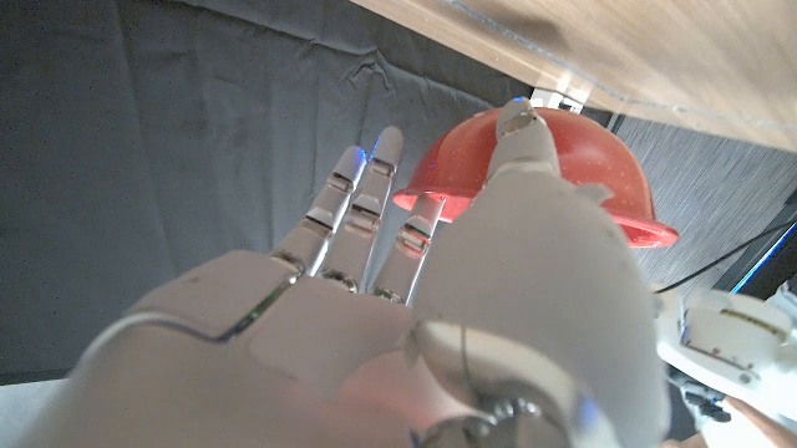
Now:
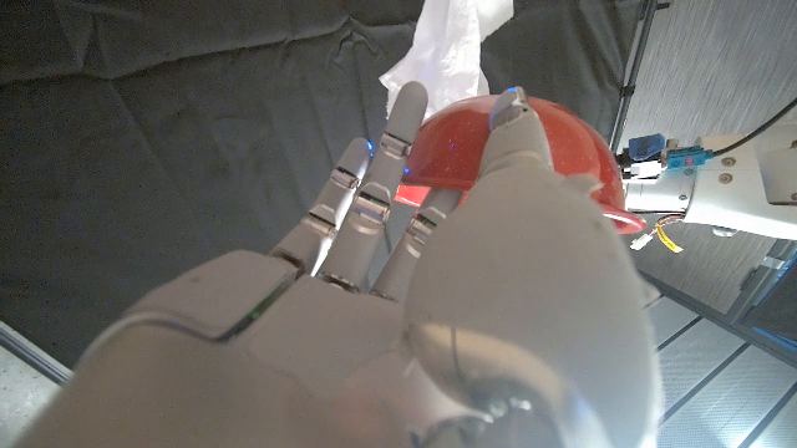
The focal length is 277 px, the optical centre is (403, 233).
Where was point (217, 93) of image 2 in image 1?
[225, 55]
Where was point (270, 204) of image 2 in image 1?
[237, 179]
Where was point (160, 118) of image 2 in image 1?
[152, 50]
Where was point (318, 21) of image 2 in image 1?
[347, 40]
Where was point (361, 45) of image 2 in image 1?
[379, 77]
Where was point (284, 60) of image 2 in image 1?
[304, 56]
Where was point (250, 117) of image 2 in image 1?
[250, 91]
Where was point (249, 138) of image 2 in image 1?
[241, 109]
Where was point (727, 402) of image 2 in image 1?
out of view
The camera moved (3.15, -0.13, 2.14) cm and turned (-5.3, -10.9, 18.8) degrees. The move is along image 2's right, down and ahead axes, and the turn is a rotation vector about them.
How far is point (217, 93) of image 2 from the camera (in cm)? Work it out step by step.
Same point in image 1: (225, 55)
Lens distortion: small, but non-square pixels can throw off triangulation
Depth by eye ≈ 48.4 cm
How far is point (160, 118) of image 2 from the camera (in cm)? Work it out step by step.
Same point in image 1: (152, 50)
Lens distortion: small, but non-square pixels can throw off triangulation
Depth by eye ≈ 47.1 cm
